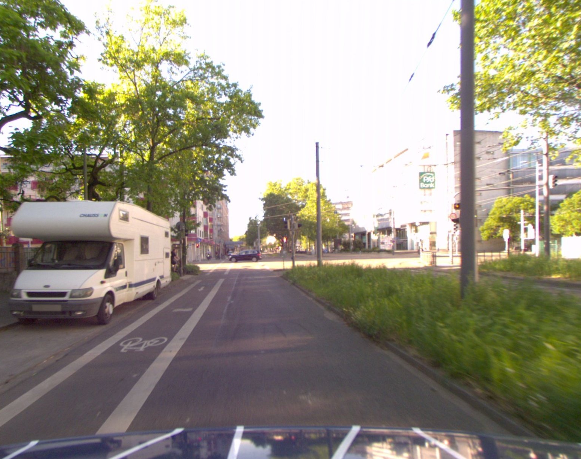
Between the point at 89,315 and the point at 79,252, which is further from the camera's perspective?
the point at 79,252

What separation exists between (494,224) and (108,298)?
7792 cm

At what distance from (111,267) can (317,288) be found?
6.56 meters

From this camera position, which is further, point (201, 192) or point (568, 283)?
point (201, 192)

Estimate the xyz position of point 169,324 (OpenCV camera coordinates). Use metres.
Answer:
(-2.88, 2.21, 7.58)

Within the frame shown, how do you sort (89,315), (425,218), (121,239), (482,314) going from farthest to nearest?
(425,218)
(121,239)
(89,315)
(482,314)

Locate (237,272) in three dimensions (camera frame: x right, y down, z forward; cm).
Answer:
(-421, 320, 2535)

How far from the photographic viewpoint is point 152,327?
7286 millimetres

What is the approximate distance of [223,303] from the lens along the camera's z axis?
10590 millimetres

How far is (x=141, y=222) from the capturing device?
9.17 meters

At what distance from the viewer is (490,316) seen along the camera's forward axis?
238 inches

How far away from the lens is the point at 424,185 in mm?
81350

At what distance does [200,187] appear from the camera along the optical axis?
89.7 feet

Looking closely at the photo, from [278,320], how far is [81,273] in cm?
455

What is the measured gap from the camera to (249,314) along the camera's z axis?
873 centimetres

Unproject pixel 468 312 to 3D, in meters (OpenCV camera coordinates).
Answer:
(2.60, 1.27, 5.56)

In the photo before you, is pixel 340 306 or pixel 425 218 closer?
pixel 340 306

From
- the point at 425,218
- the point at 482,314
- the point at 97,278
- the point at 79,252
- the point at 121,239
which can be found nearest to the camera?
the point at 482,314

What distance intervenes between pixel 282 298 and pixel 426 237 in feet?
257

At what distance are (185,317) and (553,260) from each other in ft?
55.0

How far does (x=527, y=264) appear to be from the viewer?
18062 millimetres

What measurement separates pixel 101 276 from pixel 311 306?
5627mm

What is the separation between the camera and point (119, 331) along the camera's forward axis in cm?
695
